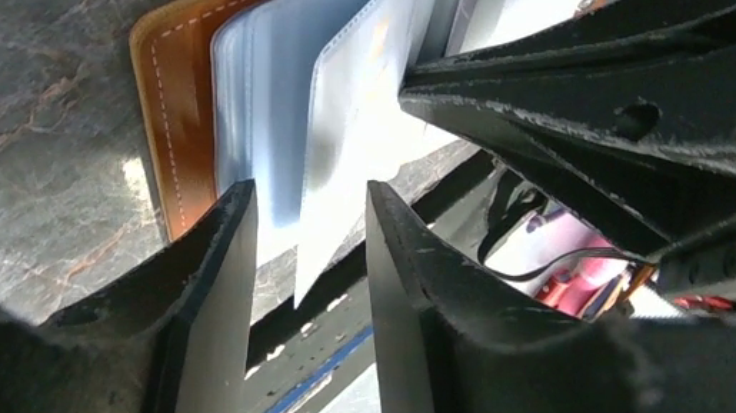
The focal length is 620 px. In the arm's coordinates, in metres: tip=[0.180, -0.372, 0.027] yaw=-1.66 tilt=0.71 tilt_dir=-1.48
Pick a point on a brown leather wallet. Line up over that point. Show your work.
Brown leather wallet: pixel (172, 32)
Going straight down, the gripper lands at: (297, 181)
Error right in the image ~ -0.019 m
Error up in the image ~ 0.047 m
Image right, in the arm's axes = (cos(yaw), sin(yaw)) = (cos(-1.66), sin(-1.66)) = (-0.089, -0.996)
Image up, in the arm's axes = (-sin(yaw), cos(yaw)) = (0.996, -0.089)
Move = error right * image right + error up * image up = -0.019 * (-0.089, -0.996) + 0.047 * (0.996, -0.089) = (0.049, 0.015) m
Goal = tip + move = (0.180, -0.372) + (0.049, 0.015) = (0.229, -0.357) m
Length of the move = sqrt(0.049**2 + 0.015**2) = 0.051 m
Lined up already (within 0.02 m)? 0.051 >= 0.02, so no
